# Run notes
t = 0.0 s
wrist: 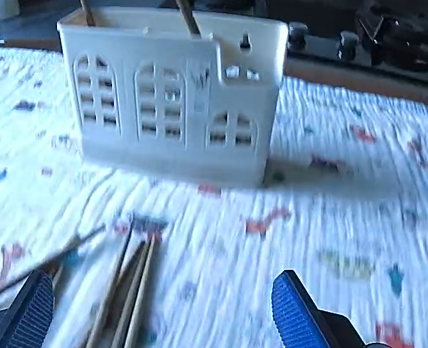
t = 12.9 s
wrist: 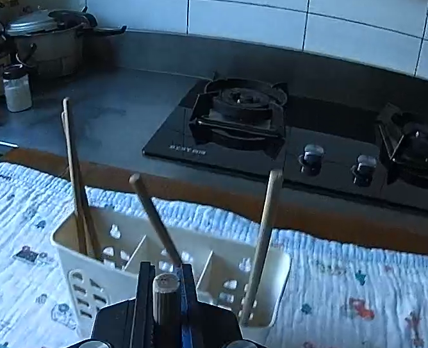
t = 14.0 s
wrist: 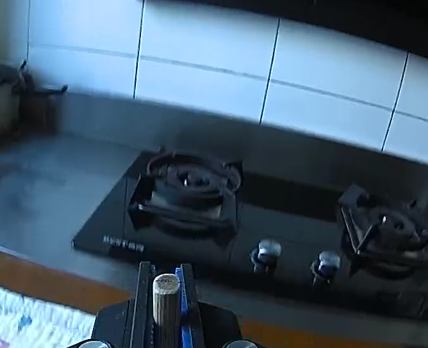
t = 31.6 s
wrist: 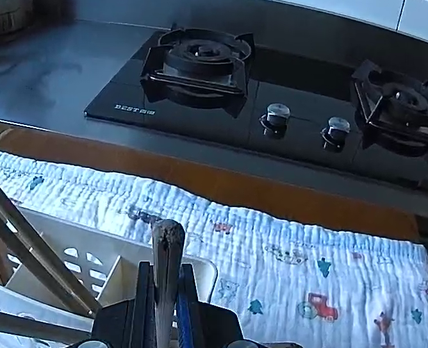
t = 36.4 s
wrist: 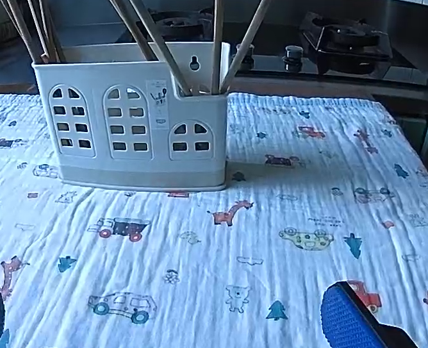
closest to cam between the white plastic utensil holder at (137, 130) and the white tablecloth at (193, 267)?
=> the white tablecloth
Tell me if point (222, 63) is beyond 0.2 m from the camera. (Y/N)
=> Y
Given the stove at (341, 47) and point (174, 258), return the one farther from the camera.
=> the stove at (341, 47)
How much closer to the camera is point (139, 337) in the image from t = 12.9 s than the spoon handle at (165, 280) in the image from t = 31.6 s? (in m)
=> 0.031 m
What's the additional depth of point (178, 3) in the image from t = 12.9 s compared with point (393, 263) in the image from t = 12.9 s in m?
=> around 0.523 m
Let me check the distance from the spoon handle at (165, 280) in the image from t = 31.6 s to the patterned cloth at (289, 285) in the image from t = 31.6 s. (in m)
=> around 0.322 m
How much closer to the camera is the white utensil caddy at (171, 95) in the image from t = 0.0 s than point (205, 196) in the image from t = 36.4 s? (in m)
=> 0.089 m
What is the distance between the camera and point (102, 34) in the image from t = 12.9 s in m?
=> around 1.025 m
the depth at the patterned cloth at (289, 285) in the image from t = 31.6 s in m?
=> around 0.408 m
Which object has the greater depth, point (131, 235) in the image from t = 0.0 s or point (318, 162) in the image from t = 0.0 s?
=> point (318, 162) in the image from t = 0.0 s
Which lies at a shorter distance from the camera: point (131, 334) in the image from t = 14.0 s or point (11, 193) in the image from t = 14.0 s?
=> point (131, 334) in the image from t = 14.0 s
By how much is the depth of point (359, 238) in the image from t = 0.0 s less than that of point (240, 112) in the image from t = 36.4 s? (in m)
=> 0.250 m
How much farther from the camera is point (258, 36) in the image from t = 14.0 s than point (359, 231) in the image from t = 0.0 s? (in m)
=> 0.555 m
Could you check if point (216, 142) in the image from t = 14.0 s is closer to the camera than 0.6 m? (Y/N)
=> N
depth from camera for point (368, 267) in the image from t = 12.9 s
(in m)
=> around 0.508 m
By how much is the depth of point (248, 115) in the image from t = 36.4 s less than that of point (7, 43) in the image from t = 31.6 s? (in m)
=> 0.284 m
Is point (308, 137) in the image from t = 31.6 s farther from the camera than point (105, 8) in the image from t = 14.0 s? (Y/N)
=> N
